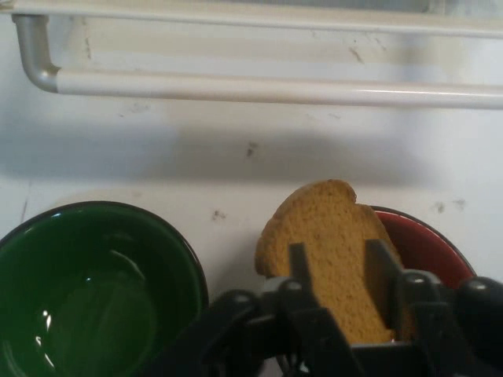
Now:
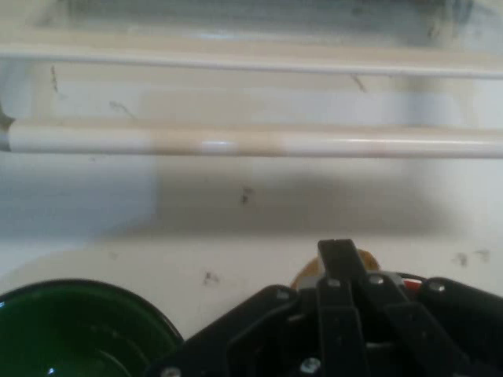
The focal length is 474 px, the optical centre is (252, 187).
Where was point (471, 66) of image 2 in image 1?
[434, 26]
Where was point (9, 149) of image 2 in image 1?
[57, 91]
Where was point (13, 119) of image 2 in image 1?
[60, 68]
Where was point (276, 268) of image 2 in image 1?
[275, 209]
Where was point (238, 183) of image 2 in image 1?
[245, 138]
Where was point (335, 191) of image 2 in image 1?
[330, 147]
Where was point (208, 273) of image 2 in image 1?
[216, 211]
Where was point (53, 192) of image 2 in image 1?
[87, 142]
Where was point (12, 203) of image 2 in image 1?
[53, 149]
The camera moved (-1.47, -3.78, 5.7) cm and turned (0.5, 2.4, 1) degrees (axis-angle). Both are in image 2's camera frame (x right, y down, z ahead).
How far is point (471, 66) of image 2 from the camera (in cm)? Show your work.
Same point in image 1: (434, 26)
Lens distortion: small
With the camera's turn undone = (434, 26) rotated by (-0.5, -2.4, -1) degrees = (408, 30)
Parallax in x = 408 − 471 = -63 px
Pixels from centre = 408 − 252 = 156 px
Depth = (focal length × move right − pixels from centre × move ahead) ÷ parallax = (474 × (-1.47) − 156 × 5.7) ÷ (-63) = (-696.78 − 889.2) ÷ (-63) = -1585.98 ÷ (-63) = 25.2 cm
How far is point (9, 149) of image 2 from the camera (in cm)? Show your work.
Same point in image 1: (57, 91)
Lens distortion: small
With the camera's turn undone = (57, 91) rotated by (-0.5, -2.4, -1) degrees = (32, 97)
Parallax in y = 97 − 149 = -52 px
Pixels from centre = 97 − 187 = -90 px
Depth = (focal length × move down − pixels from centre × move ahead) ÷ parallax = (474 × (-3.78) − (-90) × 5.7) ÷ (-52) = (-1791.72 − (-513)) ÷ (-52) = -1278.72 ÷ (-52) = 24.6 cm
